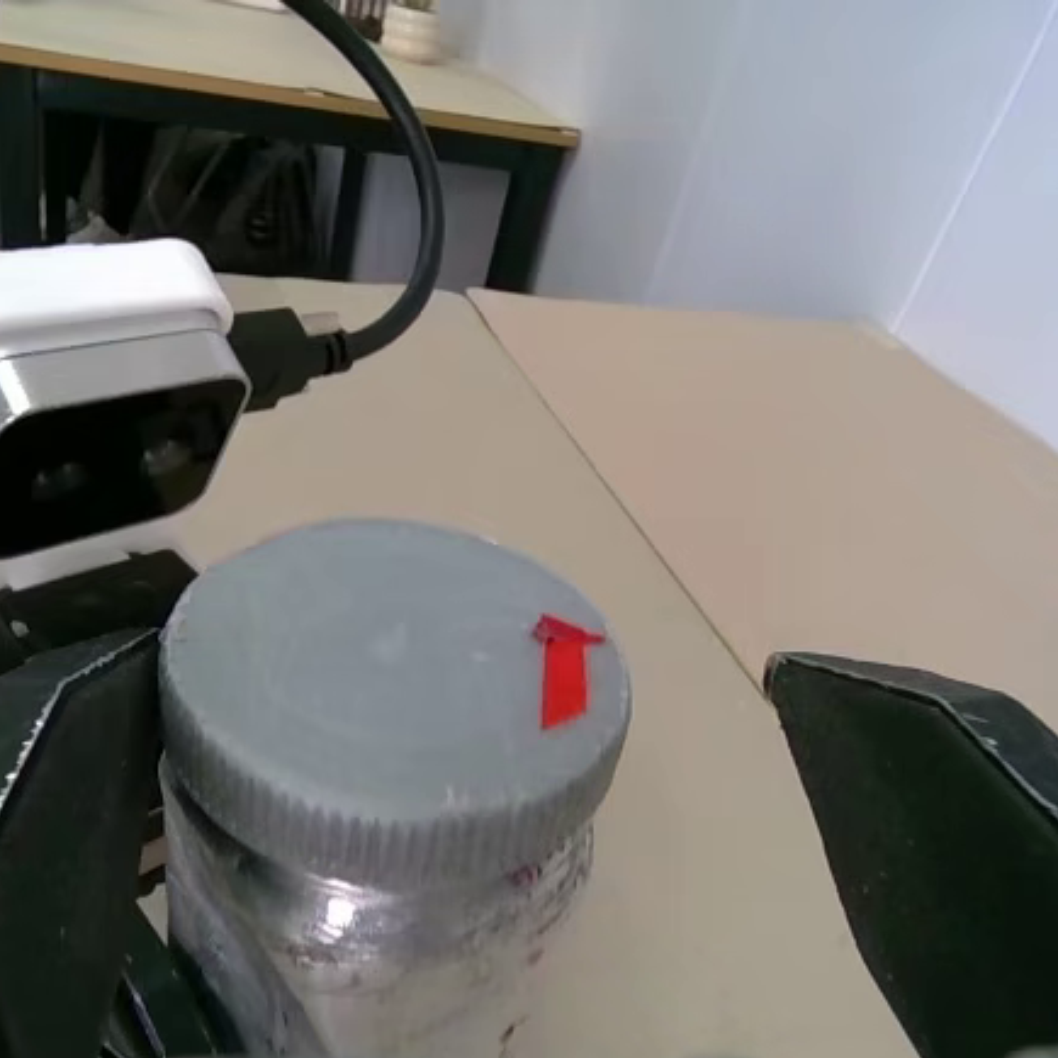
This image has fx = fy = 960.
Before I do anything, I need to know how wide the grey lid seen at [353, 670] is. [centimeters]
Something like 4.4 centimeters.

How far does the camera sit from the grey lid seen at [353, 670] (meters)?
0.094 meters.

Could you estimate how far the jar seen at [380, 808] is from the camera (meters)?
Looks like 0.081 meters.

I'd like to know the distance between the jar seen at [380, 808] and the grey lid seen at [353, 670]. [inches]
0.7 inches

